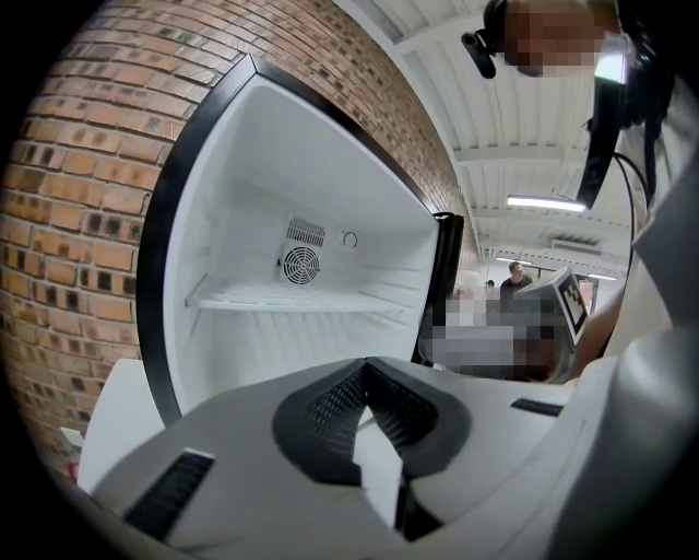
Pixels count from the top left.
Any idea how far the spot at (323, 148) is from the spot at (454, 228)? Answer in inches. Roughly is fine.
12in

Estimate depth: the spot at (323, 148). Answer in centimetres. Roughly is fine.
15cm

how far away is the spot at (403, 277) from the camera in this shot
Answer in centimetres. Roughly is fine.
37cm

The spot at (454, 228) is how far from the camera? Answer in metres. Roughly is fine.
0.32m

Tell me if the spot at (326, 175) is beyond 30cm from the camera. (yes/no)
no

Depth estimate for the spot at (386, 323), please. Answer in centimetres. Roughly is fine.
38cm

